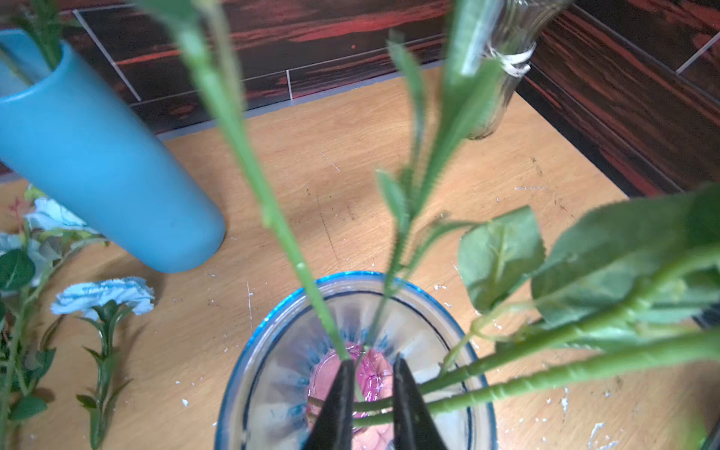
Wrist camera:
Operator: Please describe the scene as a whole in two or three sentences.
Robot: A dark two-fingered gripper is positioned over a clear, blue-rimmed round vessel, with green stems and leaves crossing the view. A blue cylindrical vase and pale blue flowers are on the left of the wooden surface, and part of a glass container is visible at the upper right. Dark panels with reddish streaks form the background.
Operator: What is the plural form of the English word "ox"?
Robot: The plural form of "ox" is "oxen".
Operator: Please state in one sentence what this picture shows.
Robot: The picture shows a gripper among green stems above a round clear vessel on a wooden surface, with a blue vase and flowers nearby.
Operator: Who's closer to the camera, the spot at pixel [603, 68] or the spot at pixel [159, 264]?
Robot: spot at pixel [159, 264]
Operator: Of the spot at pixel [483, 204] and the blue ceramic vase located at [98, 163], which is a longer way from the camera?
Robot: spot at pixel [483, 204]
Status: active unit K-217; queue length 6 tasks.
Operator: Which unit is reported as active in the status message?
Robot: The active unit is K-217.
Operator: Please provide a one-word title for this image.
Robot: Stems
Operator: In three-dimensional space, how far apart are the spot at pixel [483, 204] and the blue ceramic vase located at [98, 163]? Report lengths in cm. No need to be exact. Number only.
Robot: 45
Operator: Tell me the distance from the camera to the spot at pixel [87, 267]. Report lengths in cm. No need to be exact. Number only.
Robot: 29
